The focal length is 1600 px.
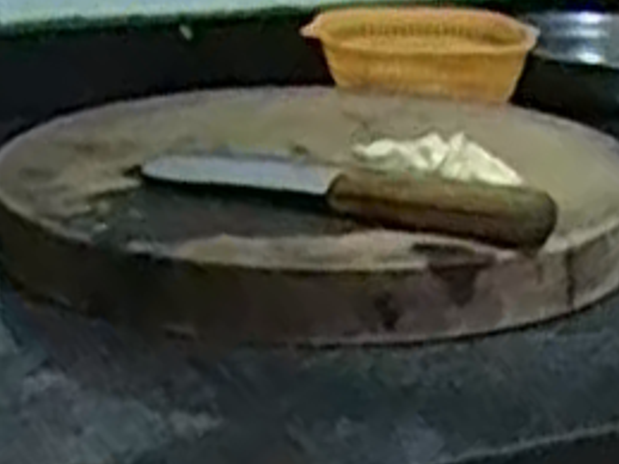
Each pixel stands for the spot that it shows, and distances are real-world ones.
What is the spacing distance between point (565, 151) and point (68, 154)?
24.8cm

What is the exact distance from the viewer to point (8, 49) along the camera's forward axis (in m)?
0.979

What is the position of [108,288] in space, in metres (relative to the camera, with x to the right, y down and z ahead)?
(-0.090, 0.025, 0.731)

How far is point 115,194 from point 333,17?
251mm

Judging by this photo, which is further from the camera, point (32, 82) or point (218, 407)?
point (32, 82)

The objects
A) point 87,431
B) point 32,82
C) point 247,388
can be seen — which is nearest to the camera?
point 87,431

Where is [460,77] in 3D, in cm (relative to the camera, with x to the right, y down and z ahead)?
(9.3, -9.6, 99.0)

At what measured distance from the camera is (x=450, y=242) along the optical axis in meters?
0.698

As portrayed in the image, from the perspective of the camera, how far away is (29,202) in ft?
2.497

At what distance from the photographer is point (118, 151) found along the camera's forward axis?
2.678 feet

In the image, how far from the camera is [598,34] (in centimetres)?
110.8

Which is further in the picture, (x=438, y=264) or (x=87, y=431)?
(x=438, y=264)

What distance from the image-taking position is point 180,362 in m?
0.698

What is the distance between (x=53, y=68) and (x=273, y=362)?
39.3cm

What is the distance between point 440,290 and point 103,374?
0.481 ft

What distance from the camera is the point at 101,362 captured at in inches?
26.82

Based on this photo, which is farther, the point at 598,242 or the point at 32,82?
the point at 32,82

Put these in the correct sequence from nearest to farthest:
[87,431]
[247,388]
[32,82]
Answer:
1. [87,431]
2. [247,388]
3. [32,82]

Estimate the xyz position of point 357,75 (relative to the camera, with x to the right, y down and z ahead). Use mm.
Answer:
(29, -95, 973)

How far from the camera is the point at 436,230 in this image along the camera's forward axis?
0.701 m

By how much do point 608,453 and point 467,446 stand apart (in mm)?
56

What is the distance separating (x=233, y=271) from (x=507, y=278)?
0.119 metres

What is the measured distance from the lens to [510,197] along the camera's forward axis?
27.91 inches
